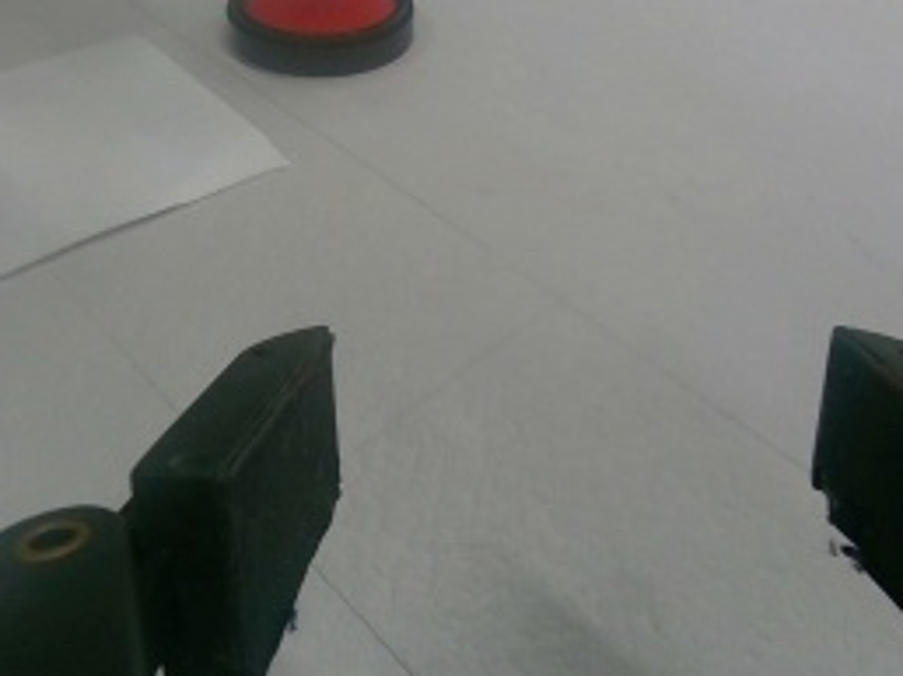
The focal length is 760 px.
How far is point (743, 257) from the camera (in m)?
0.220
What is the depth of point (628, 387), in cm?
18.4
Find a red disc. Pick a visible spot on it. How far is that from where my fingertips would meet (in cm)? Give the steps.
Where the fingertips would meet: pixel (570, 379), depth ≈ 11.2 cm
Red disc: pixel (313, 1), depth ≈ 28.5 cm
Forward = object depth − fingertip depth = 28.5 − 11.2 = 17.3 cm
Right of the fingertips ≈ -8.3 cm
Down from the fingertips ≈ -13.2 cm
Straight-line distance = √(forward² + right² + down²) = √(17.3² + (-8.3)² + (-13.2)²) = 23.3 cm
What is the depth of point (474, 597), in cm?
14.6
